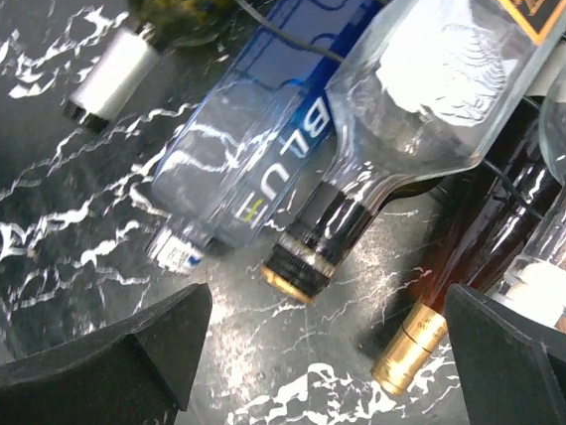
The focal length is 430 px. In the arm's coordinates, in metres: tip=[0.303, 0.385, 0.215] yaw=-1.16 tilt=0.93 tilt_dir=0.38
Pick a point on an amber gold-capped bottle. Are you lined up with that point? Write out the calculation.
Amber gold-capped bottle: at (467, 261)
Spot straight below the gripper: (323, 284)
Error right in the picture: about 0.100 m
Error up in the picture: about 0.010 m
Picture right, in the arm's axes = (cos(yaw), sin(yaw)) = (cos(-1.16), sin(-1.16)) = (0.399, -0.917)
Picture up, in the arm's axes = (-sin(yaw), cos(yaw)) = (0.917, 0.399)
Move = error right * picture right + error up * picture up = 0.100 * (0.399, -0.917) + 0.010 * (0.917, 0.399) = (0.049, -0.088) m
Goal = tip + move = (0.303, 0.385) + (0.049, -0.088) = (0.352, 0.297) m
Distance to move = sqrt(0.049^2 + (-0.088)^2) = 0.101 m
Lined up (within 0.02 m)? 0.101 >= 0.02, so no
